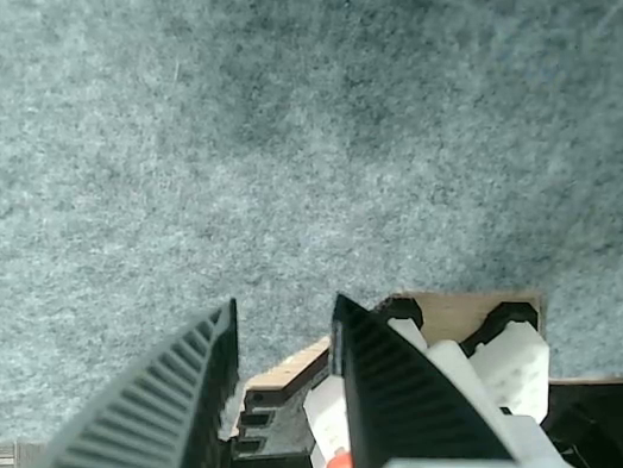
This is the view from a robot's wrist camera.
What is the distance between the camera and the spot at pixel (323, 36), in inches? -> 5.6in
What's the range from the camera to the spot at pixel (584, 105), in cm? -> 17.6cm
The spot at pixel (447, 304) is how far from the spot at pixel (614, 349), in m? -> 0.100m
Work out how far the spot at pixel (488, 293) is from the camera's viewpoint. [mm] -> 223mm
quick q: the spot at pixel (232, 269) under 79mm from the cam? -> No
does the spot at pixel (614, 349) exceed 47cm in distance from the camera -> No
